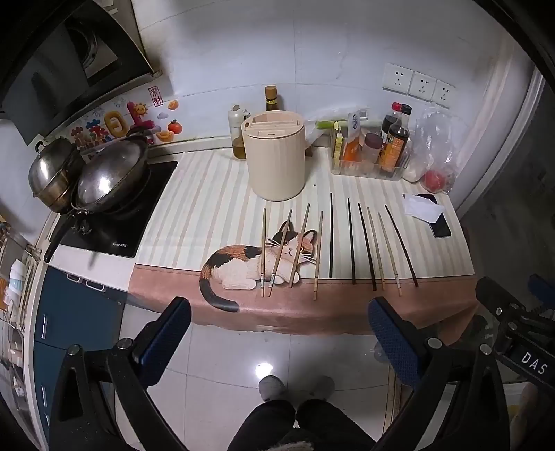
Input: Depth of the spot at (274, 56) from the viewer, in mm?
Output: 423
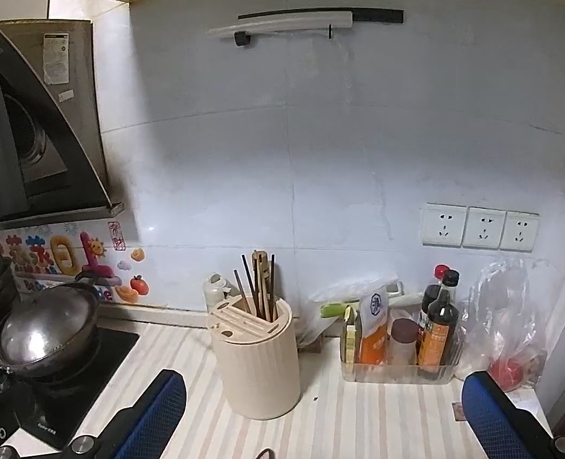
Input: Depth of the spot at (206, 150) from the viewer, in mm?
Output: 650
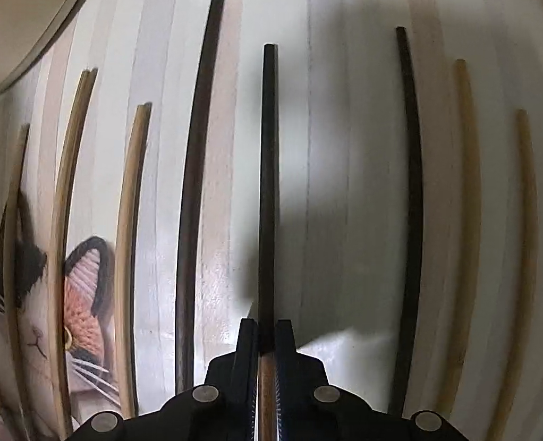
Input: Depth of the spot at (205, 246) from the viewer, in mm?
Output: 139
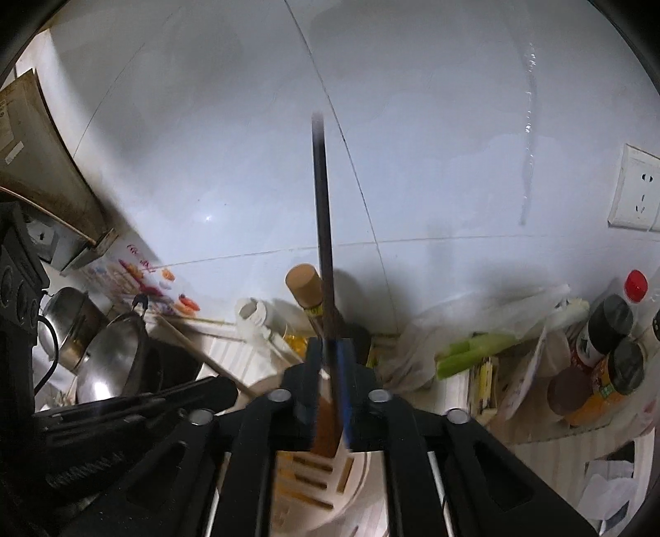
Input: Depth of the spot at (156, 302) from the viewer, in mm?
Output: 577
